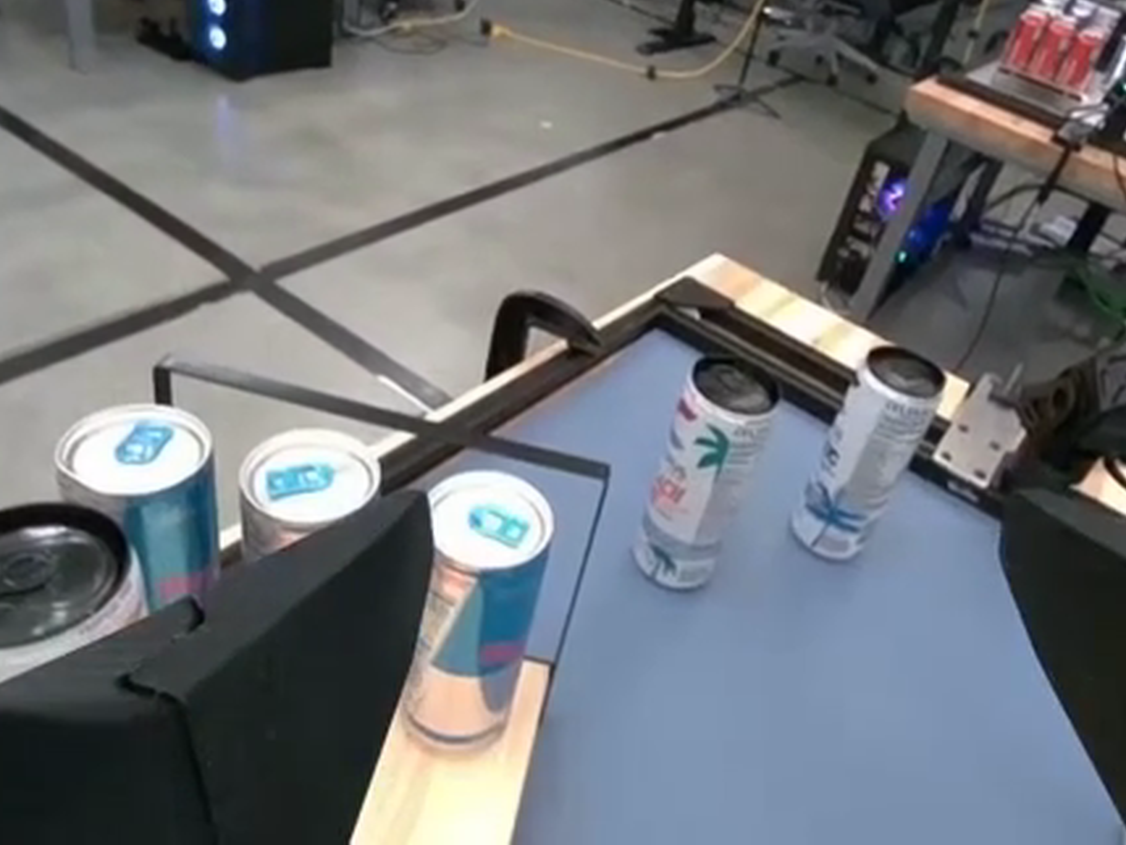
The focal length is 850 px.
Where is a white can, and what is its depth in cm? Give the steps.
Location: (728, 400)
Edges: (661, 460), (746, 488)
Size in the image = √((746 − 661)² + (488 − 460)²) = 89 px
Physical size ≈ 5.4 cm
Depth = focal length × physical size ÷ size in the image = 850 × 5.4 ÷ 89 = 51.6 cm
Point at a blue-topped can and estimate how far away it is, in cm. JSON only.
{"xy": [489, 507], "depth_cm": 34.8}
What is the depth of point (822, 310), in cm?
88.6
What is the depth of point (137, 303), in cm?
185.2
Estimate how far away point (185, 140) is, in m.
2.47
